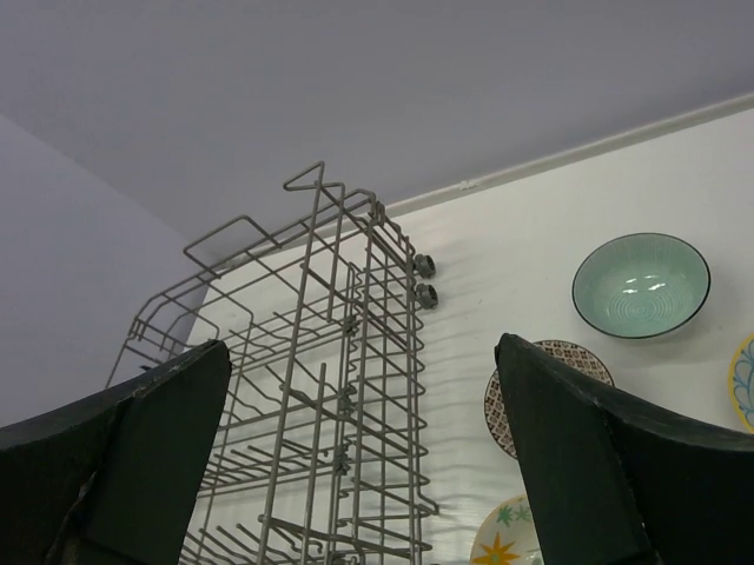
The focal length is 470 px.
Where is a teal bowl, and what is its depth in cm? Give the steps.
Pixel: (642, 283)
Opposite edges: (641, 233), (641, 337)
Apparent size = 337 − 233 = 104 px
Real size ≈ 9.9 cm
Distance from the camera = focal length × real size / apparent size = 470 × 9.9 / 104 = 44.7 cm
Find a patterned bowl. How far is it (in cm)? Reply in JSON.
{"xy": [507, 540], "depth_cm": 39.3}
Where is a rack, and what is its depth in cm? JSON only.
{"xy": [312, 479], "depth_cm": 34.1}
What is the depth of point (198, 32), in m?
0.58
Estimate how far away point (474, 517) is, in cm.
44.4
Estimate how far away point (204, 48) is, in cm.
60.0
